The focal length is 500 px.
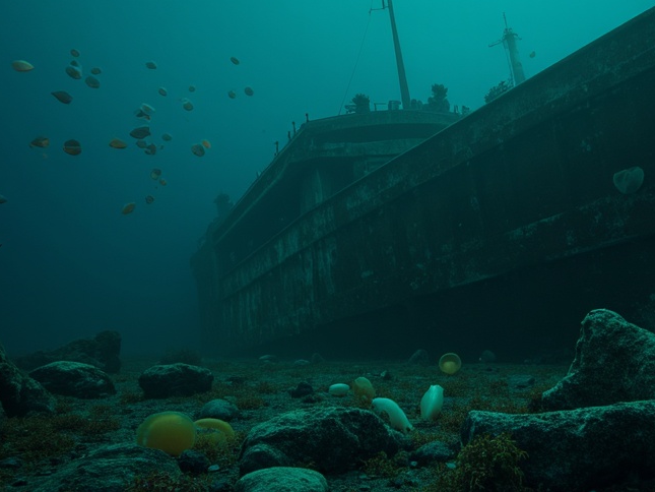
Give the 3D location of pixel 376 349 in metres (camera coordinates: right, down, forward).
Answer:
(1.34, 2.61, 13.03)

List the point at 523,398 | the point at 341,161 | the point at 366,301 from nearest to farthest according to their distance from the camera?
the point at 523,398
the point at 366,301
the point at 341,161

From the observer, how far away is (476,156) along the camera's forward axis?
8.87m

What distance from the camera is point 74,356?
46.2 ft

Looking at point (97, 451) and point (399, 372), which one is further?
point (399, 372)

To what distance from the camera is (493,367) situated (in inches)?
331

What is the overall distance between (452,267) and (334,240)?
15.6ft

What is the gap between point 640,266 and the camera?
258 inches

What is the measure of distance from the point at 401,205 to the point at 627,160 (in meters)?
5.17

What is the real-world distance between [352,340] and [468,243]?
19.0ft

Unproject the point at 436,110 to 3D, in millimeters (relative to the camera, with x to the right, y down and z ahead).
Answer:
(4425, -5479, 19188)

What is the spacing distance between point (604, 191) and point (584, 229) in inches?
25.8

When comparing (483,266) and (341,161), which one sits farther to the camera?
(341,161)

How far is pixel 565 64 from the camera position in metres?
7.23

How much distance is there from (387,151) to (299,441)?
13.1 meters

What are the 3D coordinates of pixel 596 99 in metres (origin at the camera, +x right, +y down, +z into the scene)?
(4.14, -2.24, 6.88)

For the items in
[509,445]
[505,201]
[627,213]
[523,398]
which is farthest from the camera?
[505,201]

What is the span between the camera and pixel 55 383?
30.0ft

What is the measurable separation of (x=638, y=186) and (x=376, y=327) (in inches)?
299

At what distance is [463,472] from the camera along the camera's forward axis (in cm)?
307

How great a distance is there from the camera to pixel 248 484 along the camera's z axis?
11.1 ft

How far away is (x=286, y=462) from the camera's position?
152 inches

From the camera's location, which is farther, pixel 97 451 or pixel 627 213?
pixel 627 213
